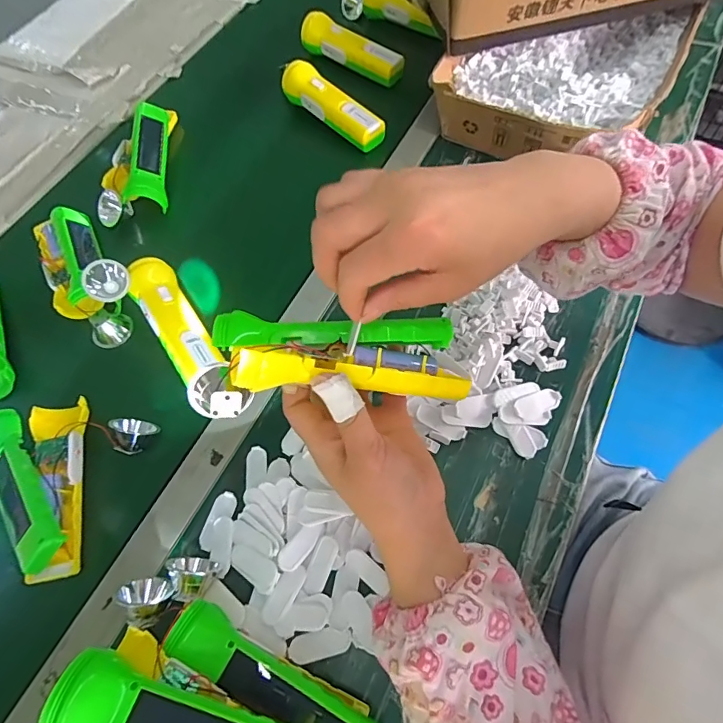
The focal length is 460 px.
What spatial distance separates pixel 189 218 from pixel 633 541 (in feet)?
2.077

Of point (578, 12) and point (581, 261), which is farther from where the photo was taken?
point (578, 12)

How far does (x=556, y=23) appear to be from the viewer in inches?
22.52

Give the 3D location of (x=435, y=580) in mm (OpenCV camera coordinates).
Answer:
(46, 136, 281)

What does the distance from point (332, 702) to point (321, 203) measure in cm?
33.0

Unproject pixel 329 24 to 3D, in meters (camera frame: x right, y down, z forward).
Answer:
(-0.048, -0.501, 0.698)

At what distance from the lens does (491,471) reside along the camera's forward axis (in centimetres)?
41.6

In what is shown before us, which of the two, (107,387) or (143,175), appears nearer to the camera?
(107,387)

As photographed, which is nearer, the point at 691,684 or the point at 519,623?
the point at 691,684

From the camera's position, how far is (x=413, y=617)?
0.886ft

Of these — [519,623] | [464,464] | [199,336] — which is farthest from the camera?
[199,336]

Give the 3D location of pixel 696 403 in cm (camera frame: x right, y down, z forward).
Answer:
(85.7, 10.9, 117.0)

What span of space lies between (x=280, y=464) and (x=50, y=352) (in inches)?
11.75

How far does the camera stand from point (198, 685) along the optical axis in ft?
0.961

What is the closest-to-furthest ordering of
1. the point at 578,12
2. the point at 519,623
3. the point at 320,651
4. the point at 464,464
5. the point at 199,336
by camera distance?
the point at 519,623
the point at 320,651
the point at 464,464
the point at 199,336
the point at 578,12

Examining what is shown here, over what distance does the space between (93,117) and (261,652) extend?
75.5 centimetres

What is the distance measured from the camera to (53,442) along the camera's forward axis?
43.1 centimetres

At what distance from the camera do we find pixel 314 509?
385 mm

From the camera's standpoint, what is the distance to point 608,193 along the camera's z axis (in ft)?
0.911

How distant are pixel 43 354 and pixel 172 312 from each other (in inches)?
6.34

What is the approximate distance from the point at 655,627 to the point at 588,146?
0.950ft

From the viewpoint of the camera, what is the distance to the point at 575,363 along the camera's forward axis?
455mm

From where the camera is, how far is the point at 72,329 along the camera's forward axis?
1.716 ft
